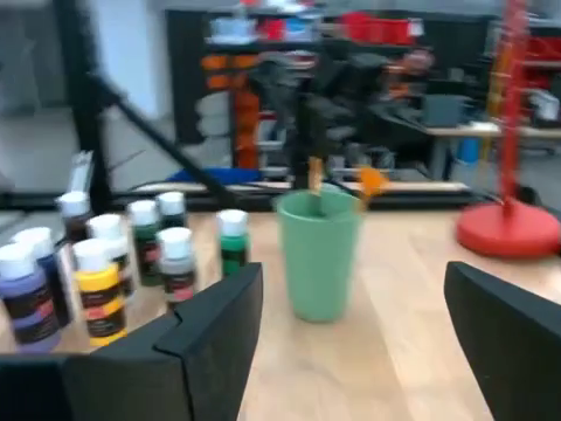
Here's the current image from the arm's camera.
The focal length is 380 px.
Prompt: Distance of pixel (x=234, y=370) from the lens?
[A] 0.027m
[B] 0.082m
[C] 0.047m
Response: [B]

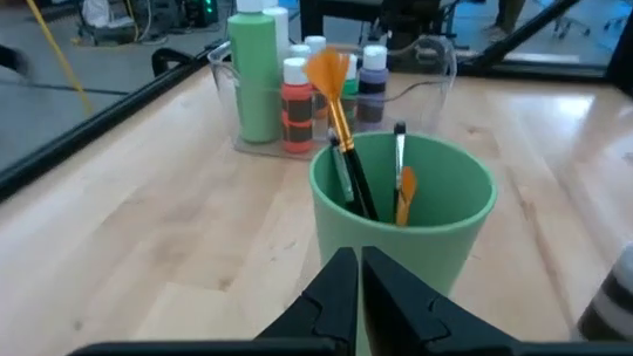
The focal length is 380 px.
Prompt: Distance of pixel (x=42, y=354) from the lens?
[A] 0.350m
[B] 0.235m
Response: [B]

